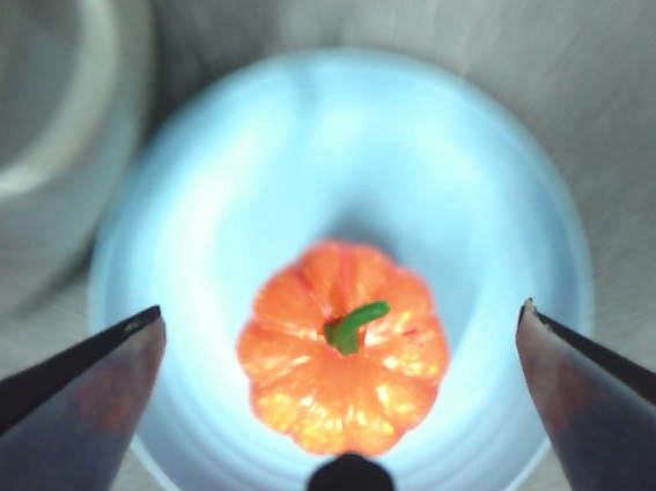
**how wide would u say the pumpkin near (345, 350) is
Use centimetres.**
7.2 centimetres.

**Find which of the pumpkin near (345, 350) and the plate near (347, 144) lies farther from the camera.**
The plate.

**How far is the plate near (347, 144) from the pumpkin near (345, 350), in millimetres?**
101 millimetres.

